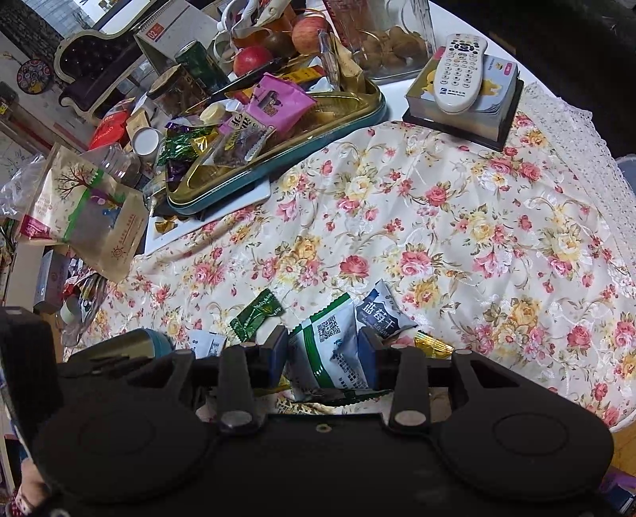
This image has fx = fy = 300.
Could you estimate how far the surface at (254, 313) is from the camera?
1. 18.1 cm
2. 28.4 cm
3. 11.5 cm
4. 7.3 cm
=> 2
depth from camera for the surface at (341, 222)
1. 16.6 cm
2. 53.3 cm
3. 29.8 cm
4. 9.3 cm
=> 3
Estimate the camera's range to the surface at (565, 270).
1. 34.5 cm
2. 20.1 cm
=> 2
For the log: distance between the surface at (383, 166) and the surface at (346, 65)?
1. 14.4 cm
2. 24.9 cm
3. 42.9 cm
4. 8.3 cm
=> 1
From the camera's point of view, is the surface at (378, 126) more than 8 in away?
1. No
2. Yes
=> 2
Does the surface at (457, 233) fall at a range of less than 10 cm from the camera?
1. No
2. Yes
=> 1
